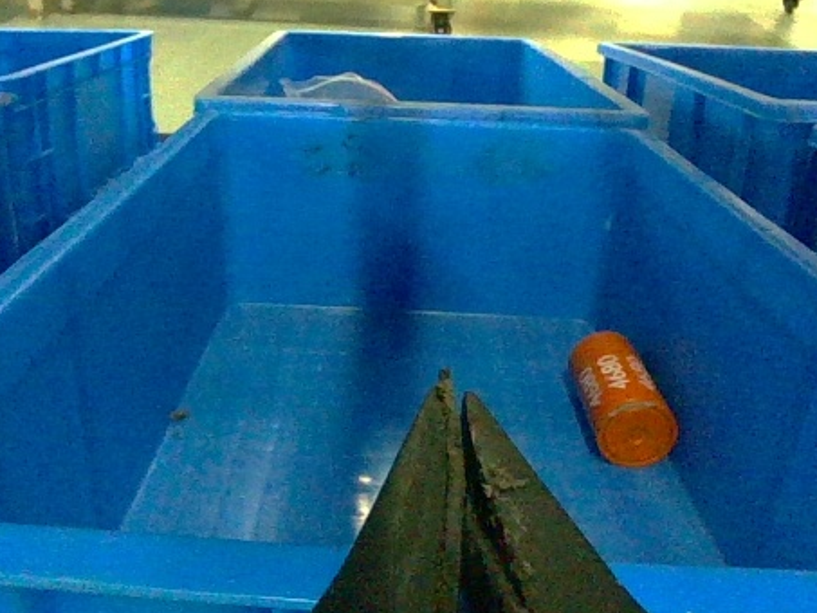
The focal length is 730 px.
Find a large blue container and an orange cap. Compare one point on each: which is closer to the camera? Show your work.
Large blue container: pixel (47, 556), depth ≈ 14.7 cm
Orange cap: pixel (621, 401), depth ≈ 40.4 cm
Depths: 14.7 < 40.4
Answer: large blue container
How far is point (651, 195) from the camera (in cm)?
46.6
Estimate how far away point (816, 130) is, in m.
0.543
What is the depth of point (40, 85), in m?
0.662
